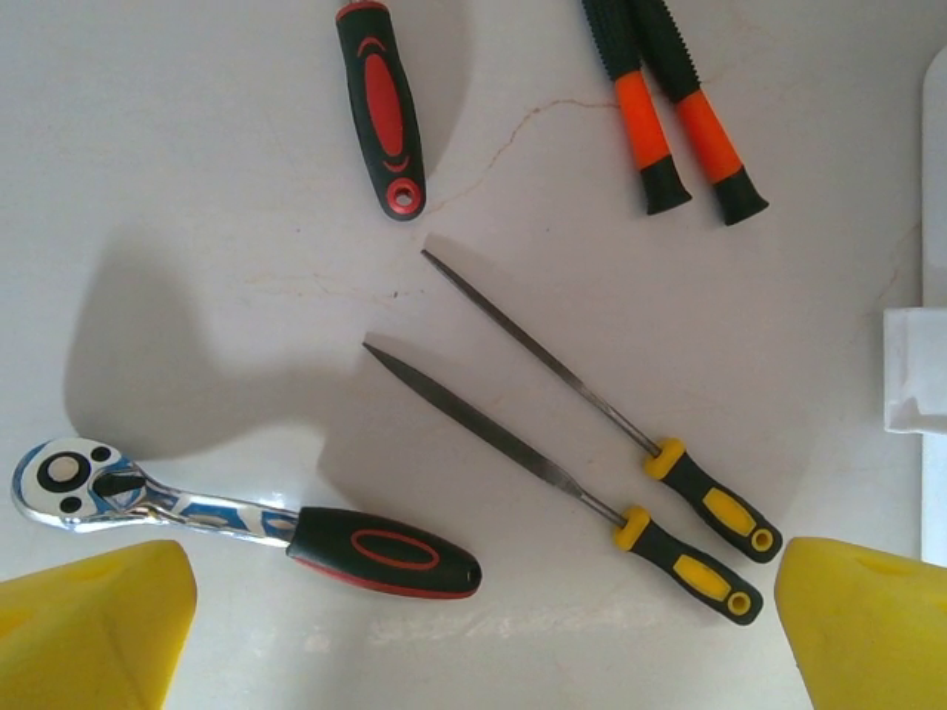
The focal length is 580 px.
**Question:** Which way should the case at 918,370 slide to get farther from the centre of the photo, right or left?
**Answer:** right

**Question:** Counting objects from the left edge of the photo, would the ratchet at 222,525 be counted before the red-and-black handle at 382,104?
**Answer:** yes

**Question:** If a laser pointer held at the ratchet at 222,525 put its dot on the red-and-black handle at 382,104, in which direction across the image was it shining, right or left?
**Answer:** right

